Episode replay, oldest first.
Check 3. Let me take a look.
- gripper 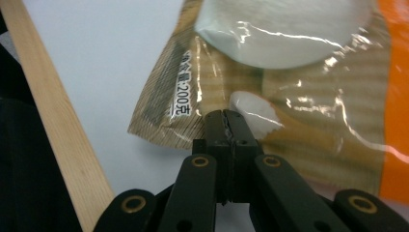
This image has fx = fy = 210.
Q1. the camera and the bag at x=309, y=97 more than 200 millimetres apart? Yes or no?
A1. no

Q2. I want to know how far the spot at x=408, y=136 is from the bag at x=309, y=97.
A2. ~37 millimetres

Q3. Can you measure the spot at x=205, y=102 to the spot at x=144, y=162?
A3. Just about 55 millimetres.

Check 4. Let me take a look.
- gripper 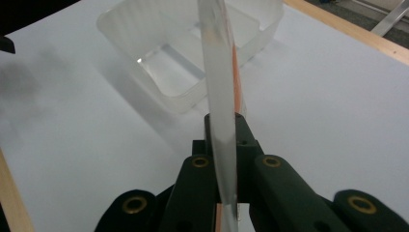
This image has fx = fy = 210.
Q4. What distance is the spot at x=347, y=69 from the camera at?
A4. I'd estimate 315 millimetres.

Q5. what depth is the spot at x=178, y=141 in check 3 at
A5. About 97 millimetres from the camera.

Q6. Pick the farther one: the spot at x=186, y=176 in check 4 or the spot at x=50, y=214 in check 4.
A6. The spot at x=50, y=214 in check 4 is deeper.

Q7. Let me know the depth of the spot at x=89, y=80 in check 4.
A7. 329 millimetres.

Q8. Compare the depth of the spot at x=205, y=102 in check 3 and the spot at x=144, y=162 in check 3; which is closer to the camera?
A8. Should be the spot at x=205, y=102 in check 3.

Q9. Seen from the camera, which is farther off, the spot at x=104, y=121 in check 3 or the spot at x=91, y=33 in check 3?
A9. I think the spot at x=91, y=33 in check 3.

